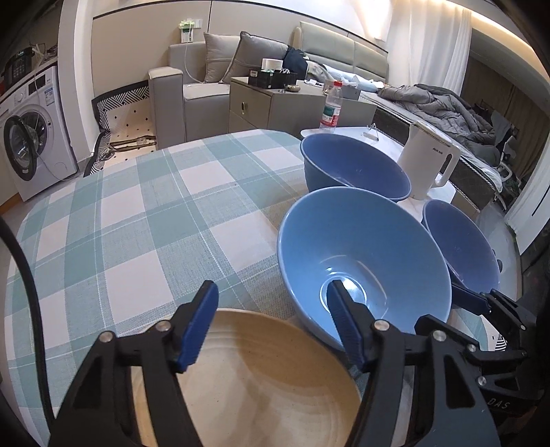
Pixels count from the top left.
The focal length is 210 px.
Query: How far apart are the checked tablecloth near column 120, row 220 and the white kettle near column 430, row 162 in real space, point to point? (Unit: centimeters)
Result: 72.7
Query: Guess how far the darker bowl near column 354, row 165 is from the lens. (Unit: centimeters)
Result: 32.8
Query: Tell me if the light blue bowl near column 364, row 254 is nearer to the camera than 44 centimeters. True or false?
Result: True.
Query: is the camera less than 5 centimeters away from the surface at column 258, row 391
True or false?
Result: False.
